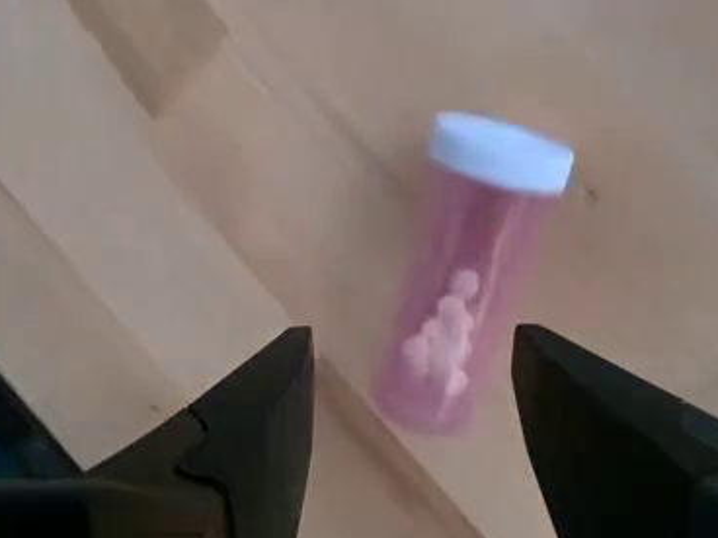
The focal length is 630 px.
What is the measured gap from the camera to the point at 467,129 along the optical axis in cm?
12.3

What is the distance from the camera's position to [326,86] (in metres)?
0.139

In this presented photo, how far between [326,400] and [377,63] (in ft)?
0.272

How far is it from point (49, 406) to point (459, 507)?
126mm

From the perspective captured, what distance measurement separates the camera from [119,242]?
0.169 meters

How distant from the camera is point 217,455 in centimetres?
6.4

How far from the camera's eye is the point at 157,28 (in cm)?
14.9

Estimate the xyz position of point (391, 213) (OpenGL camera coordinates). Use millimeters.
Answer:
(7, 13, -142)

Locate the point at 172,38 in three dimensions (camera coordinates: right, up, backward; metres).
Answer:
(-0.045, 0.055, -0.148)

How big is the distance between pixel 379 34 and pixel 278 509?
0.097 metres

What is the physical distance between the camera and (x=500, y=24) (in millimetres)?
124

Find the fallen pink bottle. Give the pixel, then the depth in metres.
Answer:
(469, 273), 0.139 metres

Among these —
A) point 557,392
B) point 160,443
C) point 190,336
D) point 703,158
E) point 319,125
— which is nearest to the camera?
point 160,443

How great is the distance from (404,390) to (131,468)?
0.098 m

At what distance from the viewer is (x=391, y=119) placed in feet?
0.448

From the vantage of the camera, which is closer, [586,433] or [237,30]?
[586,433]

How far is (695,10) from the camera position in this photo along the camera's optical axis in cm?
11.2

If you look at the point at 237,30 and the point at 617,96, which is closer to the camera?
the point at 617,96
